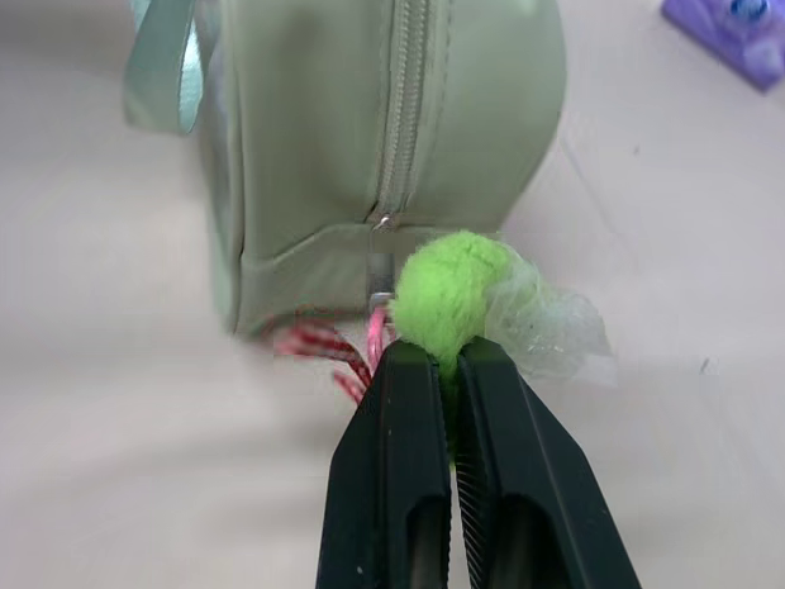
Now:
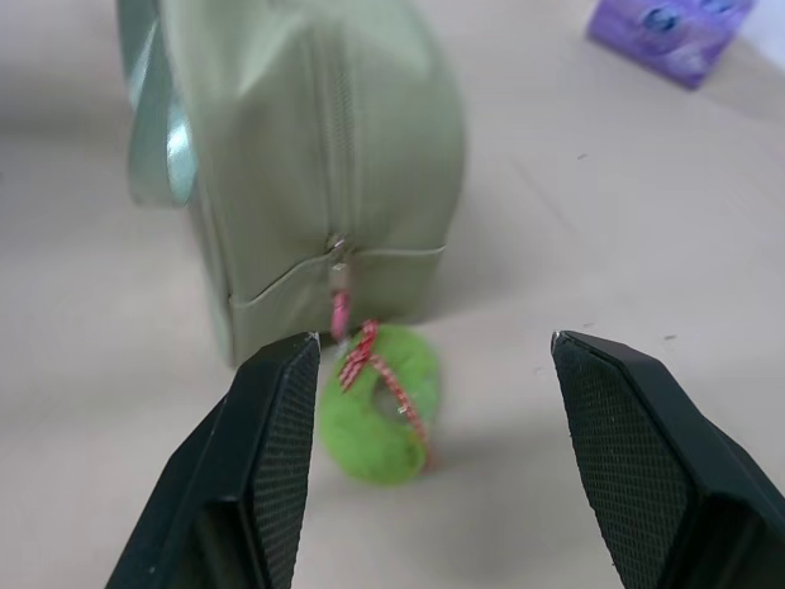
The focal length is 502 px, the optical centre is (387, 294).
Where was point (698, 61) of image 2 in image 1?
[777, 60]
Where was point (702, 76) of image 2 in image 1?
[777, 78]
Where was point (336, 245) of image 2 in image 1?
moved
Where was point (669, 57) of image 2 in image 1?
[748, 51]
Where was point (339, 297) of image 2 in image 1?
moved
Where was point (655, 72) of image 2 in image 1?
[727, 66]
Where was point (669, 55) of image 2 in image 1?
[748, 48]
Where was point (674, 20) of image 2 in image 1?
[764, 8]
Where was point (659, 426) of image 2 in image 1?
on the gripper
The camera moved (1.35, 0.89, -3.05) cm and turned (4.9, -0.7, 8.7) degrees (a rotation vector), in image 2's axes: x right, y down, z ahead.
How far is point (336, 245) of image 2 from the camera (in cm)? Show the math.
In image 1: it moved, so can't triangulate
Depth ≈ 18.1 cm
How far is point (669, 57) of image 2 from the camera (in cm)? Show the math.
In image 1: (748, 51)
Lens distortion: small
With the camera's turn undone = (748, 51) rotated by (-4.9, 0.7, -8.7) degrees = (706, 50)
Disparity in x = 706 - 669 = 37 px
Pixels from centre = 706 - 387 = 319 px
Depth = (focal length × move right - pixels from centre × move ahead) / disparity = (502 × 1.35 - 319 × (-3.05)) / 37 = (677.7 - (-972.95)) / 37 = 1650.65 / 37 = 44.6 cm
